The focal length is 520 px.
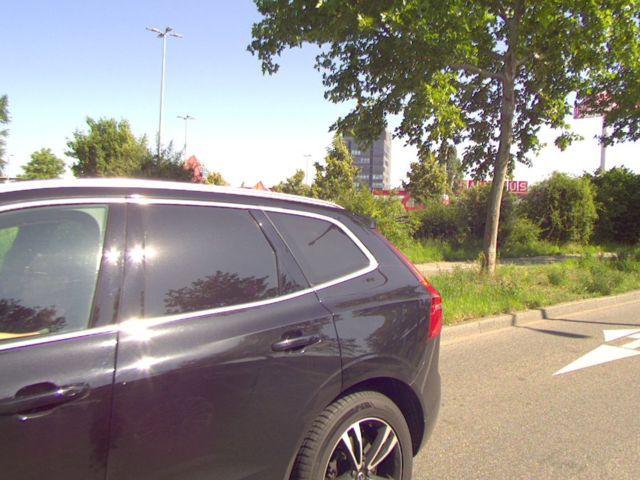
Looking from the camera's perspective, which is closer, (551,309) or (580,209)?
(551,309)

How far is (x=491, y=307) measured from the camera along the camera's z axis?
8208mm

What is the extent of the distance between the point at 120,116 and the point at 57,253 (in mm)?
34017

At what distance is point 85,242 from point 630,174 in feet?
130

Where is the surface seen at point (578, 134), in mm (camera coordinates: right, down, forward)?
(6306, -2496, 12997)

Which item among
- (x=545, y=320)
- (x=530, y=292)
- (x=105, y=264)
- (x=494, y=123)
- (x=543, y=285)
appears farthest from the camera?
(x=494, y=123)

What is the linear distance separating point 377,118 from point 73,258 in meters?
10.7

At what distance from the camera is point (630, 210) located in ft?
114

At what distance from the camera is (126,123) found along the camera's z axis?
3429 centimetres

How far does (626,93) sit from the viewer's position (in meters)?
20.8

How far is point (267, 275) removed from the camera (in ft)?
12.4

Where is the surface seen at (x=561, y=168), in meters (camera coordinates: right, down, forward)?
(12.77, -3.67, 28.11)

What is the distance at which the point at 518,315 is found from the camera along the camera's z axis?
824cm

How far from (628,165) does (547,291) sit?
3301cm

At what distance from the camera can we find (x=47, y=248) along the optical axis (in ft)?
8.30

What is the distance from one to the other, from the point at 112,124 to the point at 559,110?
29152mm

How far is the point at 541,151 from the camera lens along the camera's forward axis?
12.9 m

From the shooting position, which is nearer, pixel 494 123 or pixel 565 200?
pixel 494 123

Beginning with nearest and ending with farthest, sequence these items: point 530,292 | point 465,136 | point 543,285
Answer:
point 530,292
point 543,285
point 465,136

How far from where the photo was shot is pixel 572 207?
28.0m

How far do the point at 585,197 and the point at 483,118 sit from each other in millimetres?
17786

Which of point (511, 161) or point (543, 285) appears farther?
point (511, 161)

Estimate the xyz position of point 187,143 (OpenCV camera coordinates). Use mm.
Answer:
(-4006, -2814, 15540)
